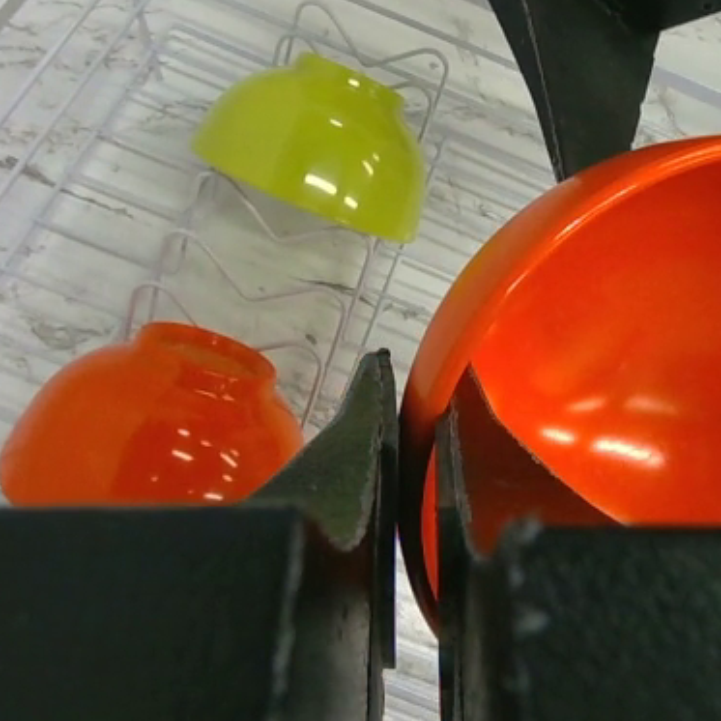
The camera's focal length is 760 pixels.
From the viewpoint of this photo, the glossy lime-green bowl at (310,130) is 12.3 in away.
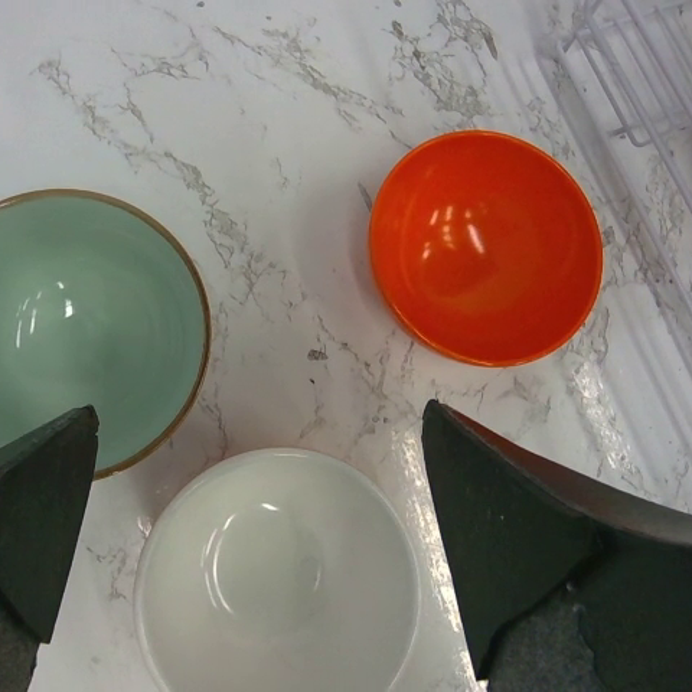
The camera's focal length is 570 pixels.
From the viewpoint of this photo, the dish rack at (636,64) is 13.8 in away.
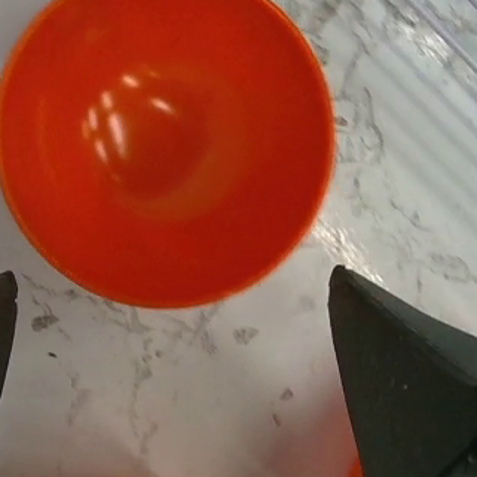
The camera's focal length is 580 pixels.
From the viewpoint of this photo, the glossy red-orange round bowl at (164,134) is 8.7 in away.
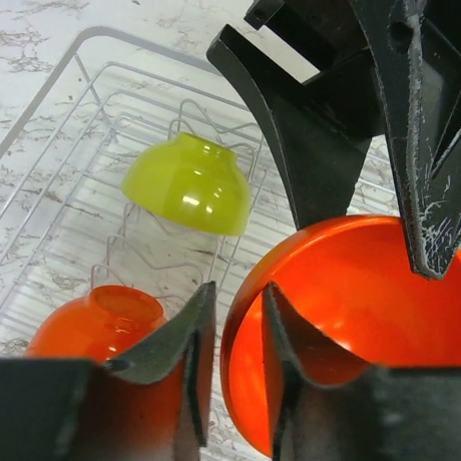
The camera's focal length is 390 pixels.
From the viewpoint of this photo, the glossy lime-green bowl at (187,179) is 11.7 in away.
